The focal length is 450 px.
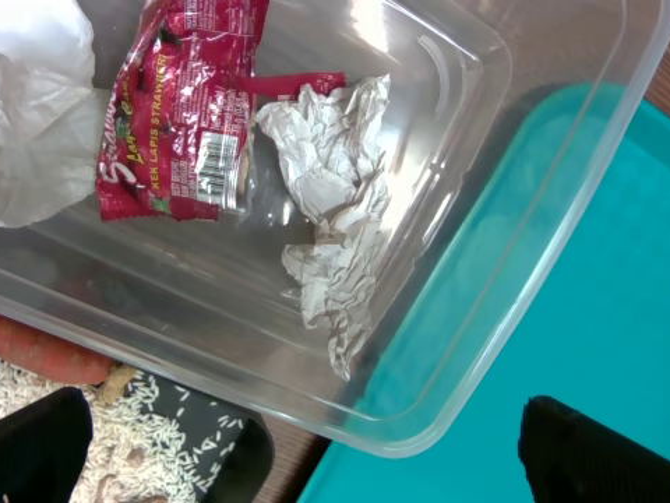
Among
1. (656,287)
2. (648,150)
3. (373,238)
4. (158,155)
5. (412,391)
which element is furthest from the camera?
(656,287)

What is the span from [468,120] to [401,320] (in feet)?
0.368

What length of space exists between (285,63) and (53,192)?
0.392 feet

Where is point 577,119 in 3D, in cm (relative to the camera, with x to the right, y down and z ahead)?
(8.3, -4.5, 16.0)

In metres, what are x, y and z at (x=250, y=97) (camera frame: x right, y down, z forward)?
(-0.038, -0.070, 0.203)

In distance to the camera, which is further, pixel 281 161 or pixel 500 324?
pixel 281 161

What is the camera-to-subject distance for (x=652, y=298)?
0.293m

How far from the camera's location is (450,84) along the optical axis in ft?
0.779

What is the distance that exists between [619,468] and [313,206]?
6.37 inches

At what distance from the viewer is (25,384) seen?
22.2 cm

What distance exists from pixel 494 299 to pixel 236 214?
0.128 meters

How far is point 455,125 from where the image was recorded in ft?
0.797

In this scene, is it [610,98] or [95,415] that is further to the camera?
[95,415]

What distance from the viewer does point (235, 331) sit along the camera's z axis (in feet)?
0.779

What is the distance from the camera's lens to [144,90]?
18.7cm

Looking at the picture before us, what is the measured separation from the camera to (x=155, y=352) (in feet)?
0.448

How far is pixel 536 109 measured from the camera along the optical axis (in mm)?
242

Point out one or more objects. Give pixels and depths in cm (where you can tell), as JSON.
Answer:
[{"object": "red snack wrapper", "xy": [182, 113], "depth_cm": 19.6}, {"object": "clear tub", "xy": [447, 85]}]
